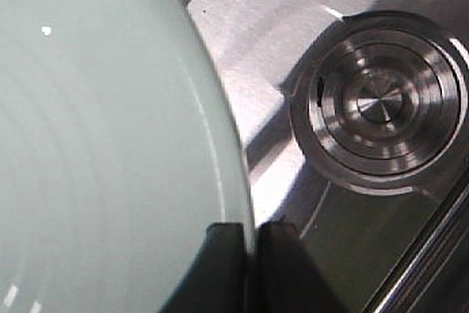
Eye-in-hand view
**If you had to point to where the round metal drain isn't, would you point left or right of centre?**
Left

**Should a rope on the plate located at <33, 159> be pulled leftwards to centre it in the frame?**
No

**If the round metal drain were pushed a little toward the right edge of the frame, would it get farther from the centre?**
Yes

